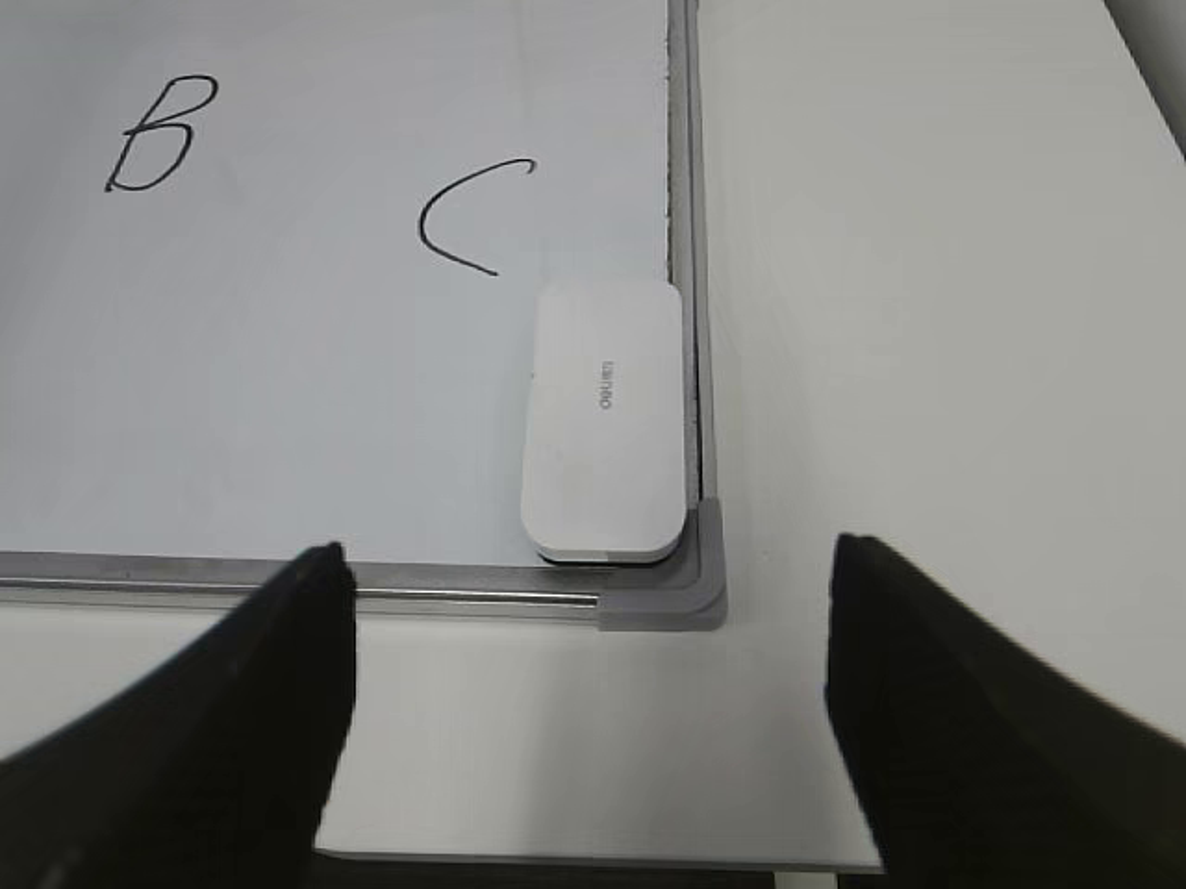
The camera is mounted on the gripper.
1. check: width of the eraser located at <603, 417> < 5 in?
yes
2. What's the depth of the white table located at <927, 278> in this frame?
~16.7 in
